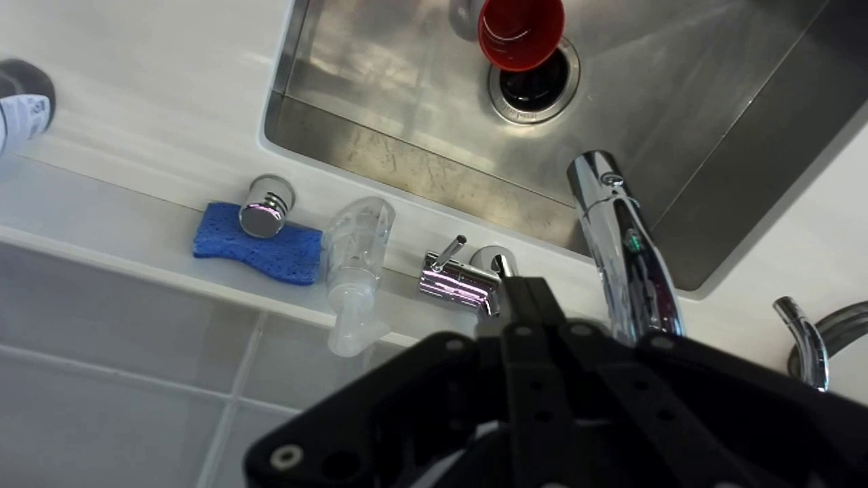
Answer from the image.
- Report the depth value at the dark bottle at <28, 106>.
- 40.4 centimeters
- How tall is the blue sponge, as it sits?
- 7.7 centimeters
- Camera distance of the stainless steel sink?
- 67.2 centimeters
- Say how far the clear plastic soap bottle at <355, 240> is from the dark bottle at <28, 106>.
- 28.5 centimeters
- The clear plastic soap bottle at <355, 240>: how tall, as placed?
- 18.7 centimeters
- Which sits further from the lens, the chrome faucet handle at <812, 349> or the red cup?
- the red cup
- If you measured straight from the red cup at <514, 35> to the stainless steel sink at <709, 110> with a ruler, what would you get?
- 31.2 centimeters
